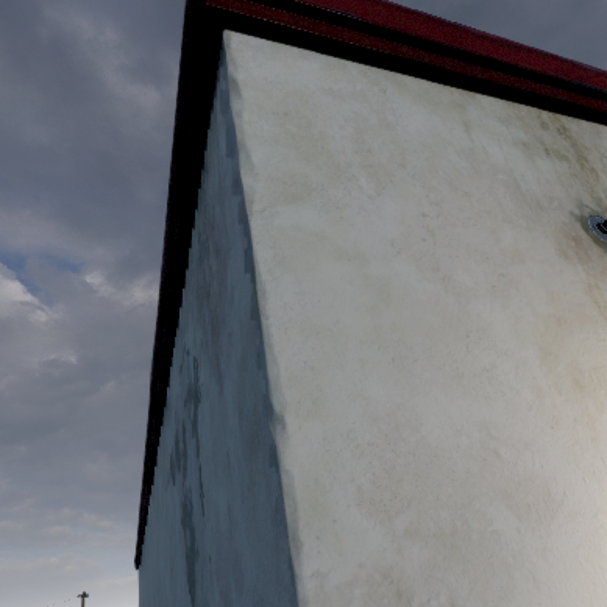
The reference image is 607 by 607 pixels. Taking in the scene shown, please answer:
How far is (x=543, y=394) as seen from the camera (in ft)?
3.64

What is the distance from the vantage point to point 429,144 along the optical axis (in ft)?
4.97

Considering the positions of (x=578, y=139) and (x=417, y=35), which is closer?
(x=417, y=35)

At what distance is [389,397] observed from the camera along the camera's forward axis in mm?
989

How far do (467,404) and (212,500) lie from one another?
36.3 inches

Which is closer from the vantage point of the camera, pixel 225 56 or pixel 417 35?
pixel 225 56

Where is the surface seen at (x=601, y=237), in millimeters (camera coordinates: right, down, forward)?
(959, -210, 1519)

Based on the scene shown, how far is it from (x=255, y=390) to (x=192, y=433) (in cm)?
116

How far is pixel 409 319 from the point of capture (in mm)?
1116

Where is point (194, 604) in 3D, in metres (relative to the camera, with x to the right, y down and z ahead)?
(-0.43, 1.20, 1.98)

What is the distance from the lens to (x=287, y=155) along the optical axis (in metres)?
1.29

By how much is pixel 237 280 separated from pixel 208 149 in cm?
72

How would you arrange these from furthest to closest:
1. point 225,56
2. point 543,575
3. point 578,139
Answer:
point 578,139 > point 225,56 > point 543,575

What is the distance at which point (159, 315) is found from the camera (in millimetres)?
2901

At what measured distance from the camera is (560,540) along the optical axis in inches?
36.1

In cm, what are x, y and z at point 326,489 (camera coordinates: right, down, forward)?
(4, 32, 85)

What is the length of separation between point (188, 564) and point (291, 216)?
1.76m

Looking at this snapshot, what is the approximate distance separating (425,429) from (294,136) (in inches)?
32.4

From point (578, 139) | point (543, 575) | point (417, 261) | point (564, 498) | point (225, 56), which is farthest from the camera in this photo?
point (578, 139)

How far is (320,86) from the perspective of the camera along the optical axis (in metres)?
1.50

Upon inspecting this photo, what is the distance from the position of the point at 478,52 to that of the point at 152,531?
221 inches

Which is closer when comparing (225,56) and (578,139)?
(225,56)

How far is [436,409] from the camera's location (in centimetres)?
100
